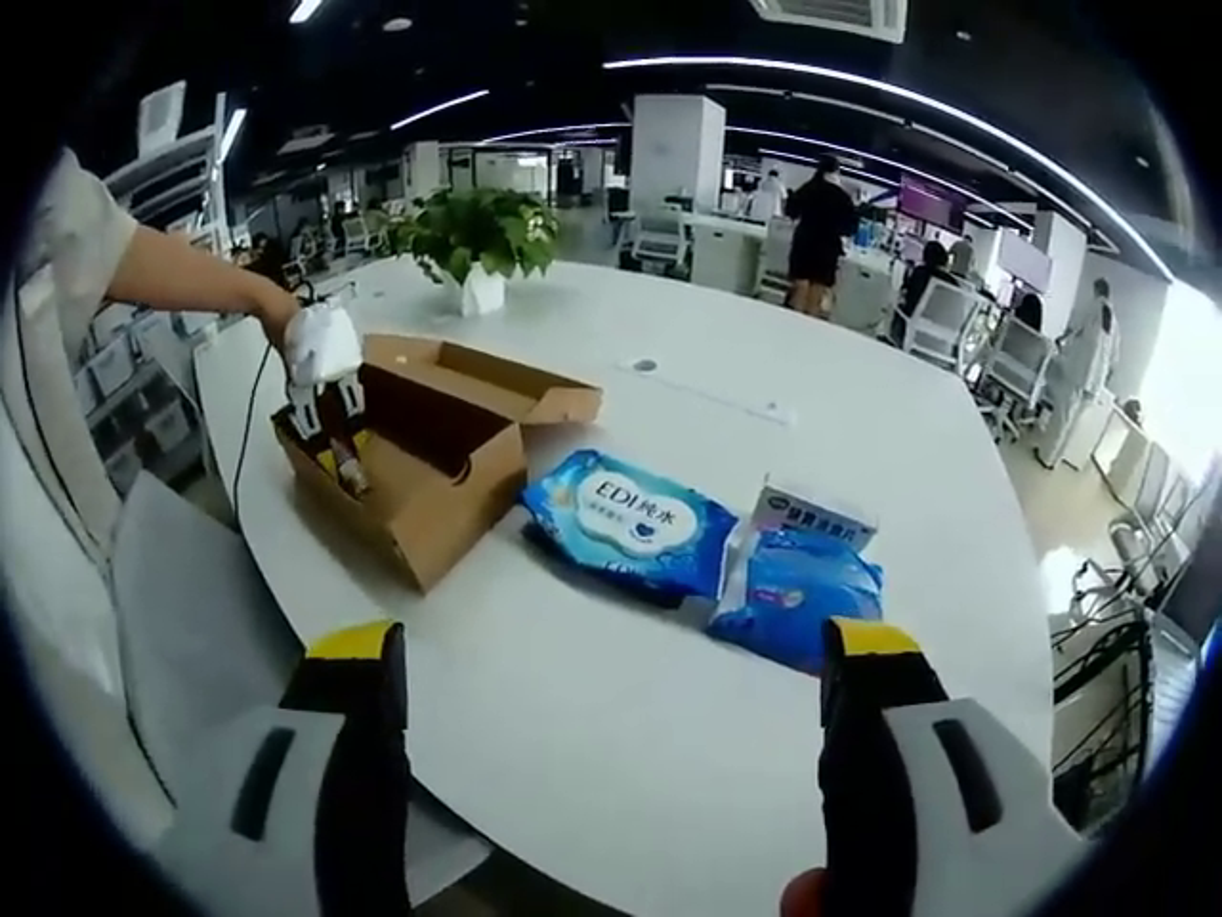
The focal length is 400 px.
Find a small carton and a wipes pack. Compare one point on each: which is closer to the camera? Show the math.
Small carton: at (447, 405), depth ≈ 39.6 cm
Wipes pack: at (625, 524), depth ≈ 33.4 cm
Comparison: 33.4 < 39.6
Answer: wipes pack
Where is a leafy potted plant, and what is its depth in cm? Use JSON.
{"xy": [472, 237], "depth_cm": 68.8}
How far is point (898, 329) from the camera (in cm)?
200.7
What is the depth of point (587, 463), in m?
0.395
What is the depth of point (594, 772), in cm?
20.1
